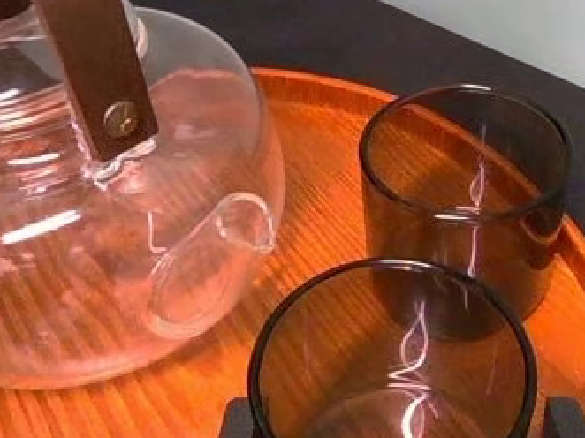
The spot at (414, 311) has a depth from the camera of 193 mm.
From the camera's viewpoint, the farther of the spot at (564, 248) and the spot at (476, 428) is the spot at (564, 248).
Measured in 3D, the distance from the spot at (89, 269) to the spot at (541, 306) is 152 mm.
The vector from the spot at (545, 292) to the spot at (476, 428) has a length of 69 mm.
